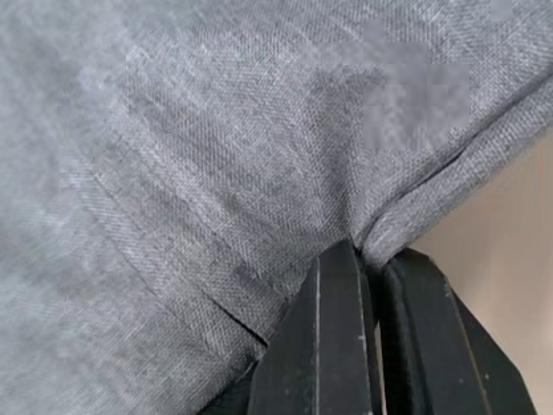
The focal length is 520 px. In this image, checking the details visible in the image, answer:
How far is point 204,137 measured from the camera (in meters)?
0.10

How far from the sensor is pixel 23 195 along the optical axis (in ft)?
0.39

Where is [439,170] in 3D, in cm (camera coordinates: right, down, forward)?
(2.6, -0.6, 8.2)

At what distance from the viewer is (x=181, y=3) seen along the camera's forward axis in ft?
0.33

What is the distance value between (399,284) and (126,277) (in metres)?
0.06

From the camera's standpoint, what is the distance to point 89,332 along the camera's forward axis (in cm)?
10.6

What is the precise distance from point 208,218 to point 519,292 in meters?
0.07

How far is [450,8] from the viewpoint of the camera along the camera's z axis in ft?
0.27

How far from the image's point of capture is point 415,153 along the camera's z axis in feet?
0.27

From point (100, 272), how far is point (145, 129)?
0.098 feet

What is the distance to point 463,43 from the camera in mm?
81

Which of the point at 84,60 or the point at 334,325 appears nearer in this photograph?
the point at 334,325

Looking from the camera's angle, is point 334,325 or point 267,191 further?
point 267,191

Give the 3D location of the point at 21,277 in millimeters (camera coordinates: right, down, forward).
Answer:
(-54, 15, 116)

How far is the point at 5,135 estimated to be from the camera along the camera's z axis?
0.400 ft

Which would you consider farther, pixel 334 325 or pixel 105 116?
pixel 105 116

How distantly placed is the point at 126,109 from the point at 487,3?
0.07m

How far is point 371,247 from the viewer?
0.08 metres

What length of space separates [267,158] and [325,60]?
0.02 meters

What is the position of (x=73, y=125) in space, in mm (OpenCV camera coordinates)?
(-42, -17, 111)

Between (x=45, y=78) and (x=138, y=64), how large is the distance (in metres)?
0.03
